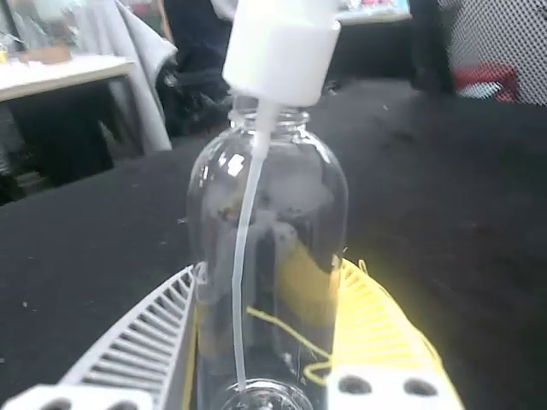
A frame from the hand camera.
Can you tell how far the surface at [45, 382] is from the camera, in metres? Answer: about 0.166 metres
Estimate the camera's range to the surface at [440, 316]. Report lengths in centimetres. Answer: about 17.4 centimetres
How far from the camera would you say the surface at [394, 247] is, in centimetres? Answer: about 22.0 centimetres
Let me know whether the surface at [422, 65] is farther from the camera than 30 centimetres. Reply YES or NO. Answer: YES
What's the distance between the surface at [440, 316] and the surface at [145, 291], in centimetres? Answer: about 14.8 centimetres
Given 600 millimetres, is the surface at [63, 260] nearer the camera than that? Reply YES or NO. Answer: YES
